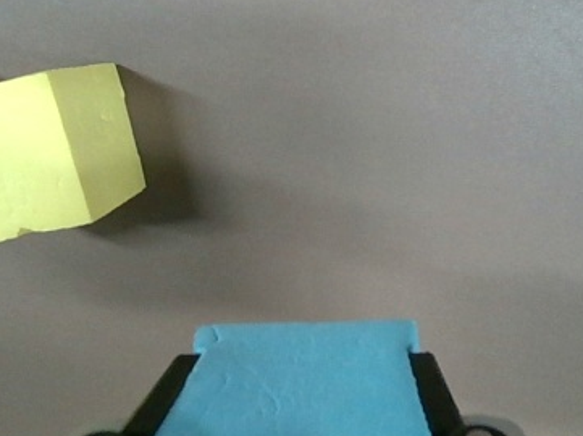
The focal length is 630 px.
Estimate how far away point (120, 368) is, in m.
0.324
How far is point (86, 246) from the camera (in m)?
0.313
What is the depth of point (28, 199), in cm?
24.8
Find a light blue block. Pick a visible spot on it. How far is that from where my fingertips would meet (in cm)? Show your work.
Where the fingertips would meet: at (305, 377), depth ≈ 16.4 cm
Light blue block: at (294, 433), depth ≈ 12.1 cm
Forward = object depth - fingertip depth = 12.1 - 16.4 = -4.3 cm
Right of the fingertips ≈ 0.1 cm
Down from the fingertips ≈ -0.5 cm
Distance = √(forward² + right² + down²) = √((-4.3)² + 0.1² + (-0.5)²) = 4.3 cm
